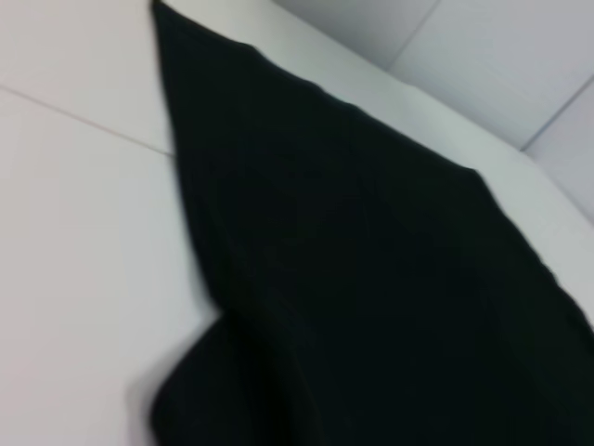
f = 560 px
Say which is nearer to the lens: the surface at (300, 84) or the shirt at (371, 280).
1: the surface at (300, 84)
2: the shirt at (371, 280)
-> 2
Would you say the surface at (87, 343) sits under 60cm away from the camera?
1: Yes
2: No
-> 1
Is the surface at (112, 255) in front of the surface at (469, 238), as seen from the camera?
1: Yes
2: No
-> 1
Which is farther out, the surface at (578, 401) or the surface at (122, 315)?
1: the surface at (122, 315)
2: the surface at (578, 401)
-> 2
